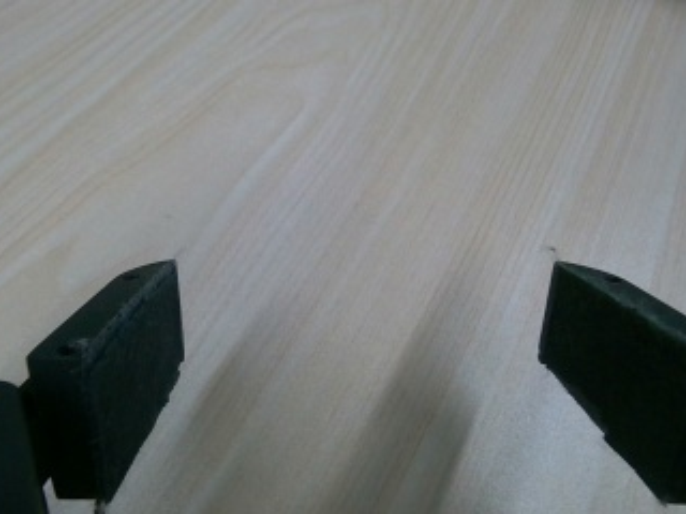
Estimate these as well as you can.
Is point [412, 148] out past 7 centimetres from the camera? Yes.
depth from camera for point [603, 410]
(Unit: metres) Approximately 0.082 metres.
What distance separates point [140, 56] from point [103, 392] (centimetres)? Approximately 14.3 centimetres.
